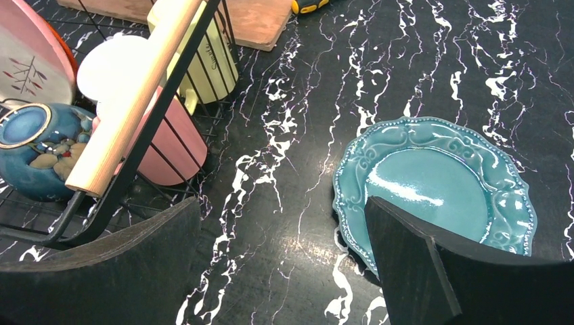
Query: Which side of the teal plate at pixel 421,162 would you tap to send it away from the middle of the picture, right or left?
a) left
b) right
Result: a) left
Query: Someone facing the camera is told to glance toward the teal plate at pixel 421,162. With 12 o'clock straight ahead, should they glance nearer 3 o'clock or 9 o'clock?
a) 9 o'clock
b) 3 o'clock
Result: a) 9 o'clock
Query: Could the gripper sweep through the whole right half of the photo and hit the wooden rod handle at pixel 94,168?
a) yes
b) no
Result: b) no
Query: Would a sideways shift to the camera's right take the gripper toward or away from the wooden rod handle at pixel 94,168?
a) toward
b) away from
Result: b) away from
